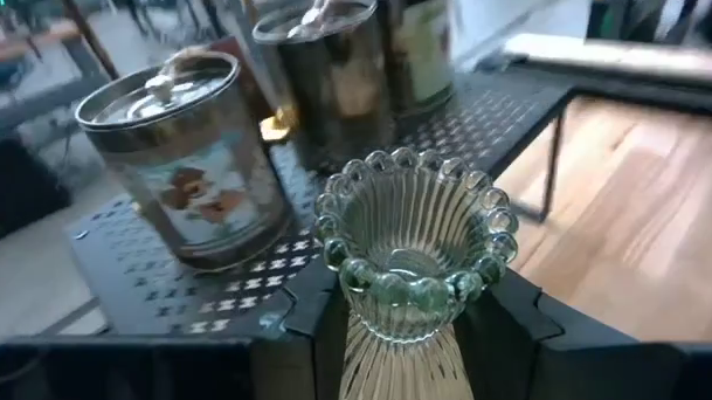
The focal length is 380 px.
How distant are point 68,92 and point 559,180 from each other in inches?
110.26

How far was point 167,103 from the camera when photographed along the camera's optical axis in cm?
18.1

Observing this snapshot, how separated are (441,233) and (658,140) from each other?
0.470 meters

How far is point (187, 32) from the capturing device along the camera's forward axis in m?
4.147

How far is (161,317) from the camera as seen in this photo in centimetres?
19.0

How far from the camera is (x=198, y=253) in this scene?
0.660 feet

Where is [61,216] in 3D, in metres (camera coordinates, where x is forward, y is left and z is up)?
(2.196, 1.697, -0.098)

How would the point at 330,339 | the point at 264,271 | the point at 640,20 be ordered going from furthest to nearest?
the point at 640,20 → the point at 264,271 → the point at 330,339

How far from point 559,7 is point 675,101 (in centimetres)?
303.5

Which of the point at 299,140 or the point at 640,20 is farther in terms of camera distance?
the point at 640,20

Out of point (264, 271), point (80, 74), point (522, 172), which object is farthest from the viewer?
point (80, 74)

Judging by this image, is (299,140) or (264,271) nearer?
(264,271)

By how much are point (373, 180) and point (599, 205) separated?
0.367 m

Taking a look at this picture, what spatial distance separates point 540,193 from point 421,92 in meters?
0.200

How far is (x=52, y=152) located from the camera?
2.424 m

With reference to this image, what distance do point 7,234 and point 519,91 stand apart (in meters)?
2.818

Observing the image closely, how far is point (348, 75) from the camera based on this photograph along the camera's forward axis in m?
0.221

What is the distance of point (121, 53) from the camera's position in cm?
438.0

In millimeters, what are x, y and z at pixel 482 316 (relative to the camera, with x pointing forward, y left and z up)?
(76, -26, -24)

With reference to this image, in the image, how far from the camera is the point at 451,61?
0.966 ft

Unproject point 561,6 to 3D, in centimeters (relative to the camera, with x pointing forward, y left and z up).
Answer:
(288.7, -160.3, 150.7)

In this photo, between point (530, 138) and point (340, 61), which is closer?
point (340, 61)

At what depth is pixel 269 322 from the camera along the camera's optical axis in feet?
0.208
